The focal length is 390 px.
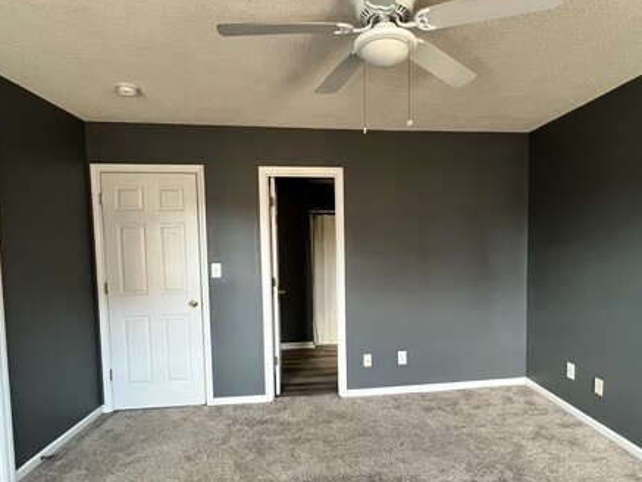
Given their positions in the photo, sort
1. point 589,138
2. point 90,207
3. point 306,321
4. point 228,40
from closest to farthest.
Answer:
1. point 228,40
2. point 589,138
3. point 90,207
4. point 306,321

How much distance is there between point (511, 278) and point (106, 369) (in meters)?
3.64

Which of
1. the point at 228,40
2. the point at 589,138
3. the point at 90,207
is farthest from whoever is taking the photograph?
the point at 90,207

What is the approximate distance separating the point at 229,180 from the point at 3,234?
4.94 ft

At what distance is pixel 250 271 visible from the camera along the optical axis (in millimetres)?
3466

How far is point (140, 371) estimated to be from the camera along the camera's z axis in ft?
11.2

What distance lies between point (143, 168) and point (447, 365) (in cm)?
313

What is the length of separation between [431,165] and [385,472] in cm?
253

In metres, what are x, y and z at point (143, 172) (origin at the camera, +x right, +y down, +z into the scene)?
(-1.41, -0.53, 3.43)

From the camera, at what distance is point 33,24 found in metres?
2.01

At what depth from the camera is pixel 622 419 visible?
2.28 metres

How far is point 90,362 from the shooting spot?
3296mm

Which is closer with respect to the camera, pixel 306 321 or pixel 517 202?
pixel 517 202

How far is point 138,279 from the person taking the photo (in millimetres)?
3423

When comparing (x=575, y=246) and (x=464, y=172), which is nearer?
(x=575, y=246)

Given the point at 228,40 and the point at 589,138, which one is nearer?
the point at 228,40

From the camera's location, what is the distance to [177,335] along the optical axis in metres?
3.43

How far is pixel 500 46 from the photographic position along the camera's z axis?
6.52 feet

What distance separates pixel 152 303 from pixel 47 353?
78 centimetres

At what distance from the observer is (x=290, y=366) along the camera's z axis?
176 inches

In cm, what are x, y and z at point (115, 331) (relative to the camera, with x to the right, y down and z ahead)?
(-167, 77, 342)

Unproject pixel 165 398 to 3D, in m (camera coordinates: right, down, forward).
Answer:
(-1.30, 1.36, 3.42)

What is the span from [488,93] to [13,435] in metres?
3.63
